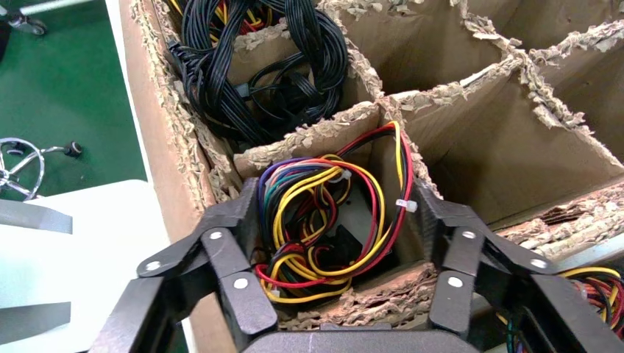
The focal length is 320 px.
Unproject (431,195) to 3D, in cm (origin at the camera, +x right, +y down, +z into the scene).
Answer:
(4.9, 0.7, 13.5)

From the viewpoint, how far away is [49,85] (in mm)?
1210

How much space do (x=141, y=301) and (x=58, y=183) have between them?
1.325m

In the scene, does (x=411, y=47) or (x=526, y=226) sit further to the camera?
(x=411, y=47)

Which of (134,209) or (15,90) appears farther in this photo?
(15,90)

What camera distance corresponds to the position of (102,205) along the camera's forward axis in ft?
2.819

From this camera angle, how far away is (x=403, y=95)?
6.94 inches

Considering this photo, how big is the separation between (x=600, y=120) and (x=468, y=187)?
106mm

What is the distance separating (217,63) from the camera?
0.531 ft

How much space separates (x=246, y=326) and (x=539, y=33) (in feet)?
1.029

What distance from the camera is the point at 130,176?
3.617 feet

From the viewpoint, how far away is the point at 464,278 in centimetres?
8.5

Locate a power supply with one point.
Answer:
(352, 220)

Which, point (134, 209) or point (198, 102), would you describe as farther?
point (134, 209)

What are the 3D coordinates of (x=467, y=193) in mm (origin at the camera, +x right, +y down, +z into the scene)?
(138, 12, 288)

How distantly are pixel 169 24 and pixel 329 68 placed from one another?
9.1 cm

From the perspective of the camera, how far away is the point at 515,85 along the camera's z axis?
0.627 ft

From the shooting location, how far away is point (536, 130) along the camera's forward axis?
0.627 feet
